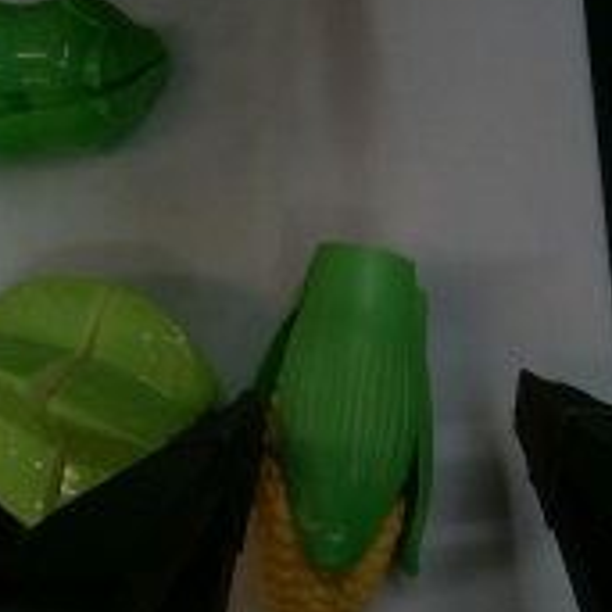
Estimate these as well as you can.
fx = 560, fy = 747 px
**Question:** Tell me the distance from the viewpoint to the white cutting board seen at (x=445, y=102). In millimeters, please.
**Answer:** 159 mm.

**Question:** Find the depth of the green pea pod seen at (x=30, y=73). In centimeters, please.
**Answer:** 14.6 cm.

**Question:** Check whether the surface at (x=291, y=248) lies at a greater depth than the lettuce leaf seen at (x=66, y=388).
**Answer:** Yes.

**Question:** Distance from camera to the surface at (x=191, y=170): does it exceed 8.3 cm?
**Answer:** Yes.

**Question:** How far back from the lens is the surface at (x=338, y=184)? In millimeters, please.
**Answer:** 158 mm.

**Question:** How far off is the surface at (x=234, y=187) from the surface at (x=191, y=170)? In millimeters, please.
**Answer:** 13 mm.

